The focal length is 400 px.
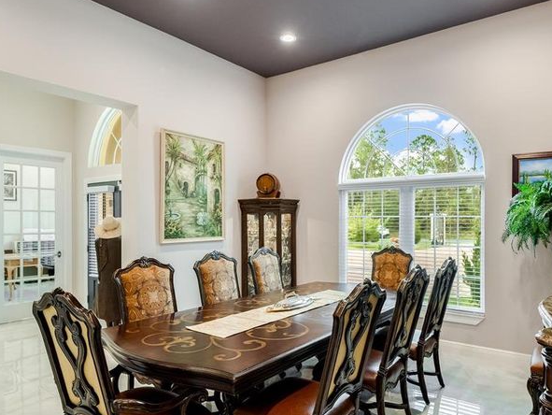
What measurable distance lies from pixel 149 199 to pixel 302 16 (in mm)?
2481

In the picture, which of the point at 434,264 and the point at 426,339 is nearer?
the point at 426,339

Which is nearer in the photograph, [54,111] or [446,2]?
[446,2]

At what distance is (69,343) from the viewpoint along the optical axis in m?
1.71

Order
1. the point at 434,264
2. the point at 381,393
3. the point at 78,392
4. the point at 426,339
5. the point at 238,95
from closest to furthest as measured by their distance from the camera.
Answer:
the point at 78,392, the point at 381,393, the point at 426,339, the point at 434,264, the point at 238,95

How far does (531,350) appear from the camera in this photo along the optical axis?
12.5 feet

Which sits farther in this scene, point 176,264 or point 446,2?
point 176,264

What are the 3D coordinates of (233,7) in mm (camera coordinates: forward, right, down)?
(3998, -414, -1945)

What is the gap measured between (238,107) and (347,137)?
61.0 inches

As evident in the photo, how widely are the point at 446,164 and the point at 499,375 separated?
2.26 metres

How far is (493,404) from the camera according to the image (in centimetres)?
291

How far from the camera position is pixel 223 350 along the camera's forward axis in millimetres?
2061

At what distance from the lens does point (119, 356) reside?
2115 millimetres

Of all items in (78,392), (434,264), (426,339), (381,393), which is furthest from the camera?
(434,264)

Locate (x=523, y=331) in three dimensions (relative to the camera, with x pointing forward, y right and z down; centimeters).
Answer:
(385, 249, 124)

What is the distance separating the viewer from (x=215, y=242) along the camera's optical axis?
201 inches

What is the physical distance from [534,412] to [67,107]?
701 cm

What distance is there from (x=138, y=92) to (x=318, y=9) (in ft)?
6.61

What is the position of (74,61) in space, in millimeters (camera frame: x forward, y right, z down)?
(3738, -1816, -1315)

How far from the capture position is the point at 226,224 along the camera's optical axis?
5262 mm

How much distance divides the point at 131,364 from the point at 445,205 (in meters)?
3.71

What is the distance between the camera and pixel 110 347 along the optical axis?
7.27 ft

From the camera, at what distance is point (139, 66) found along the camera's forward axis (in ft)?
14.1
